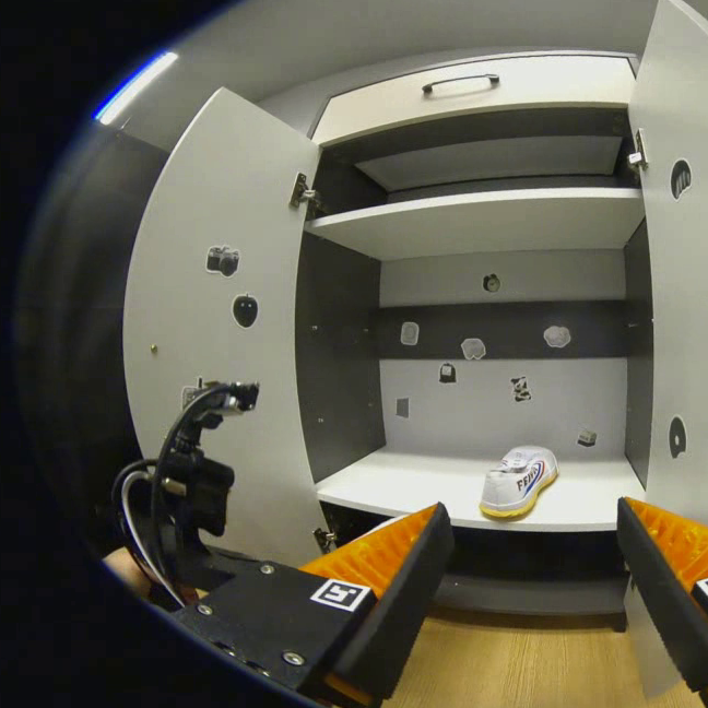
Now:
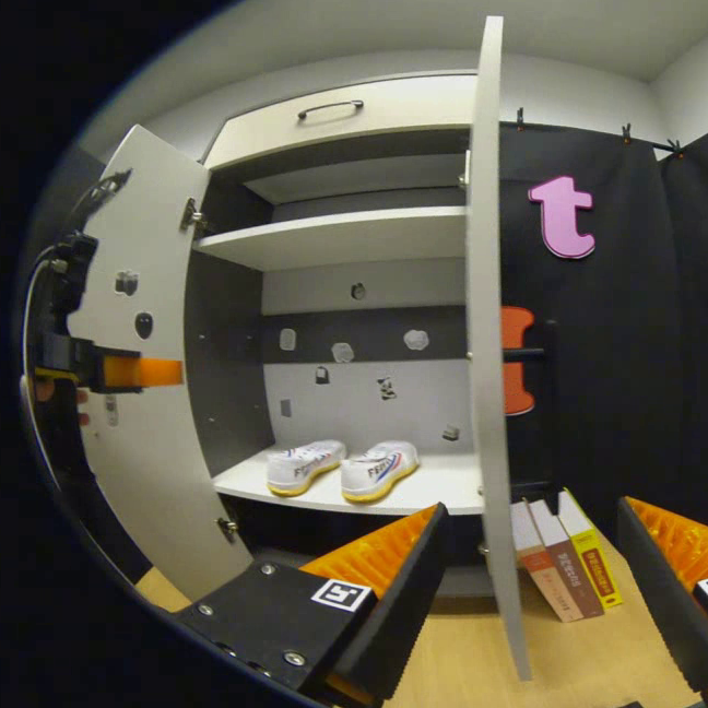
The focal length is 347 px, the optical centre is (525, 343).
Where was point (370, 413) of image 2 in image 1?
[500, 415]
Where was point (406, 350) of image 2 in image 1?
[546, 347]
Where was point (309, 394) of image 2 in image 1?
[431, 394]
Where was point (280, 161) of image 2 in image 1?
[401, 138]
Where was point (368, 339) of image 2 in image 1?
[501, 335]
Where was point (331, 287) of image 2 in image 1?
[460, 278]
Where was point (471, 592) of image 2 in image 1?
[604, 613]
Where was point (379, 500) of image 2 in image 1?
[524, 516]
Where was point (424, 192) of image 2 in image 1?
[563, 179]
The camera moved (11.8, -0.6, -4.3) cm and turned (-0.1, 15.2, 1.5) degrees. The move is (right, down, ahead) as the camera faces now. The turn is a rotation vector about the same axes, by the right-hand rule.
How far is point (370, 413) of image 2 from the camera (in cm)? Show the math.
Same point in image 1: (500, 415)
Lens distortion: too large to triangulate
Depth by eye ≈ 70.2 cm
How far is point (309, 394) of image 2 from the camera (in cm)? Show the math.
Same point in image 1: (431, 394)
Lens distortion: too large to triangulate
Depth by eye ≈ 67.0 cm
